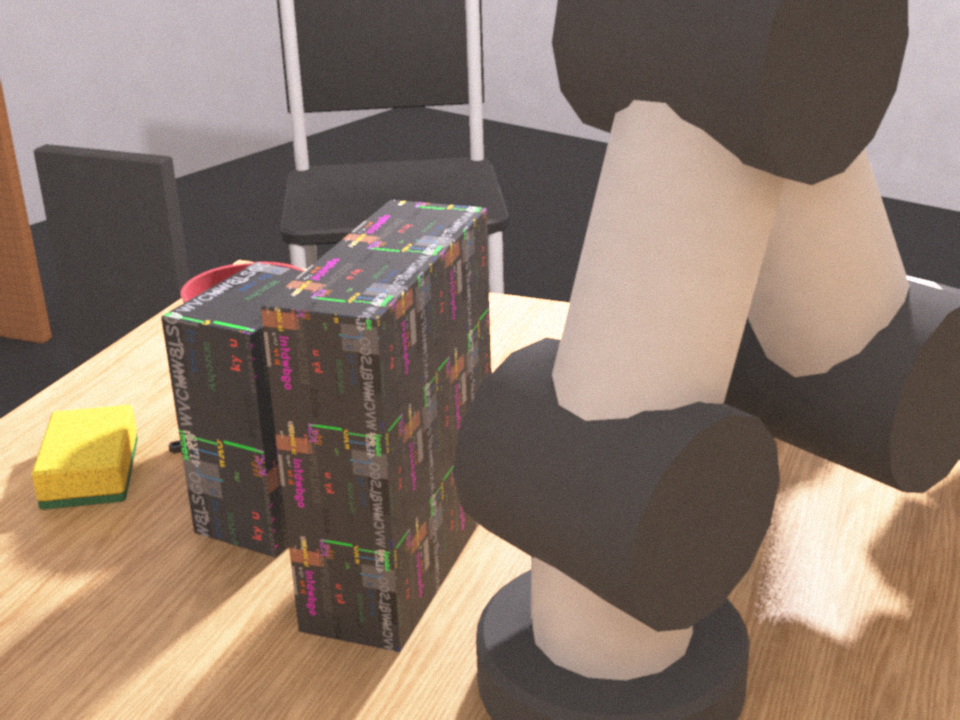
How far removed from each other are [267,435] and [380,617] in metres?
0.13

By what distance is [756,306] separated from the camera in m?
0.63

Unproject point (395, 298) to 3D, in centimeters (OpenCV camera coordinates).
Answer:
(-4.1, -3.0, 62.1)

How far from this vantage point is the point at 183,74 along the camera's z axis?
13.599ft

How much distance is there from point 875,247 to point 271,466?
0.36 metres

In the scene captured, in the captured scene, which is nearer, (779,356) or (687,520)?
(687,520)

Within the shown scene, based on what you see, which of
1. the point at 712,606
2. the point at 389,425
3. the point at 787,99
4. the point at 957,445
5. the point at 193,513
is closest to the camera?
the point at 787,99

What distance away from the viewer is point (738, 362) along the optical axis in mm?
675

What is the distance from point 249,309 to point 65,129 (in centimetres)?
339.4

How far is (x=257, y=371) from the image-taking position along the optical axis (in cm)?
71.7

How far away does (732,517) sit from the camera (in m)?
0.58

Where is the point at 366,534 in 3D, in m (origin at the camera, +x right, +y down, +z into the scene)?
(-0.059, 0.090, 0.658)

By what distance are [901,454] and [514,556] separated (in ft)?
0.80

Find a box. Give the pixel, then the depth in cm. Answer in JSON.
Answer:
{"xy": [378, 415], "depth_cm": 62.3}

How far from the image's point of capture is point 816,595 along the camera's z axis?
2.366ft

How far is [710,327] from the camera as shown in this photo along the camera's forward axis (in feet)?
1.82

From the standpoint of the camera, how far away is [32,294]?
9.897 feet

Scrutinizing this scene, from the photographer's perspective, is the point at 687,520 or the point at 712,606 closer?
the point at 687,520
